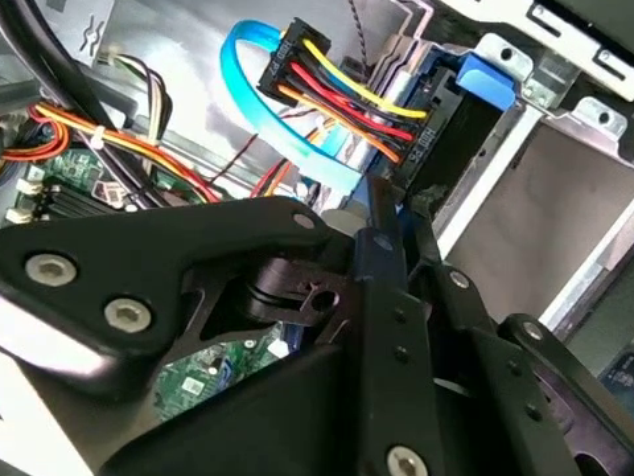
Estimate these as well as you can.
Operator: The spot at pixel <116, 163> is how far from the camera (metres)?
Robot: 0.242 m
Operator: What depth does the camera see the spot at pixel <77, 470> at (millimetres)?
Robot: 64 mm
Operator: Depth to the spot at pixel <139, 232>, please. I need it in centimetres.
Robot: 8.6 cm
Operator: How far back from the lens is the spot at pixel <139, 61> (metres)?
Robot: 0.264 m
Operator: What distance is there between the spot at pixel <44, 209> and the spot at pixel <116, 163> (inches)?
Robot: 4.1 in
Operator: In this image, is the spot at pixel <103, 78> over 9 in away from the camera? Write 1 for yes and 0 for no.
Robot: 1
